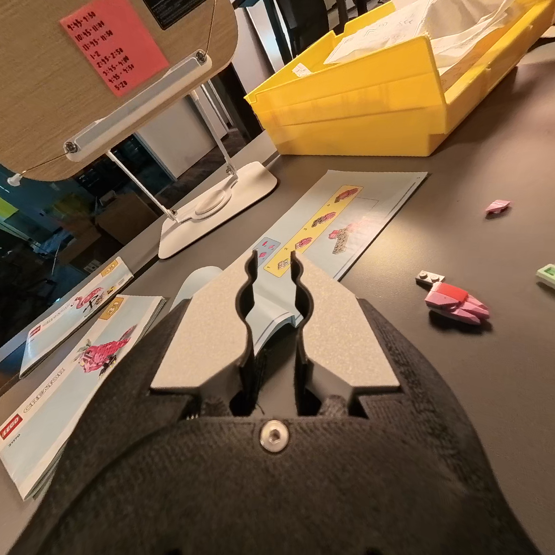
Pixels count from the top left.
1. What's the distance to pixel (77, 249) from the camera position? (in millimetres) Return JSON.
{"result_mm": 2390}
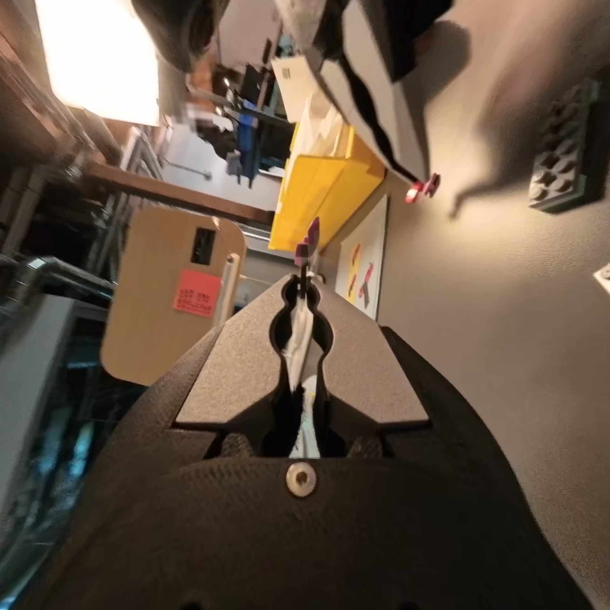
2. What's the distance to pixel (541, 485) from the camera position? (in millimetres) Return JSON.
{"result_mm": 94}
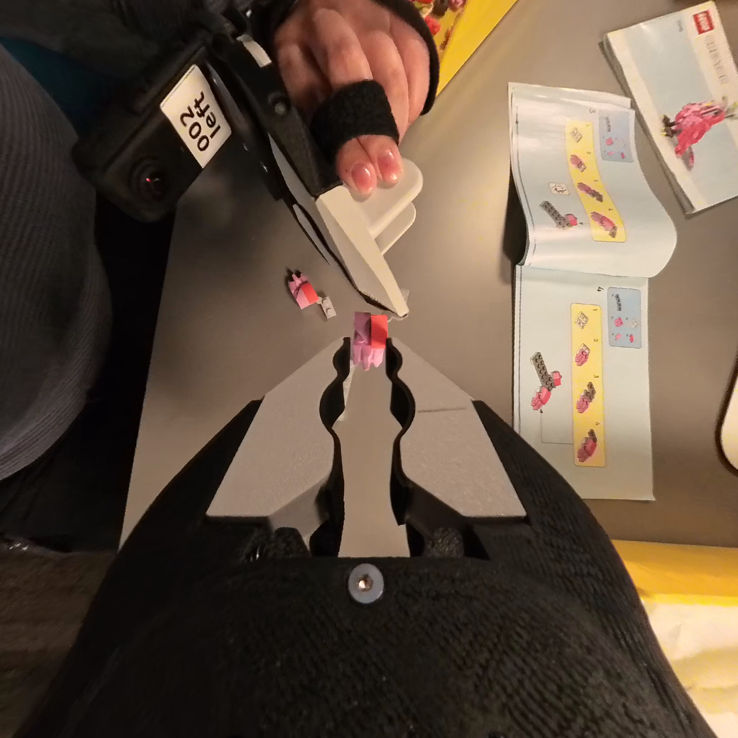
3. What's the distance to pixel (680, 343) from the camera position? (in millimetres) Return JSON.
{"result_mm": 283}
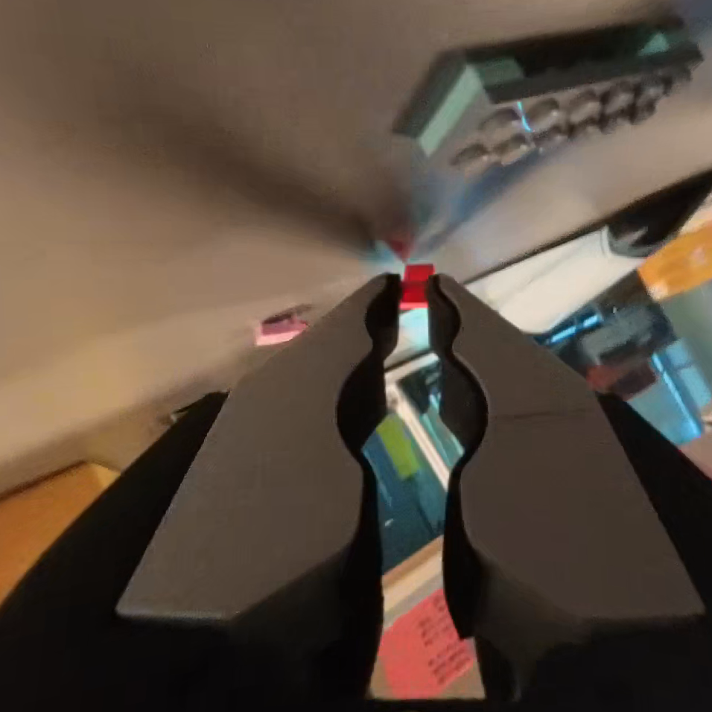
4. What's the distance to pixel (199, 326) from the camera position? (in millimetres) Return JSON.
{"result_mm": 128}
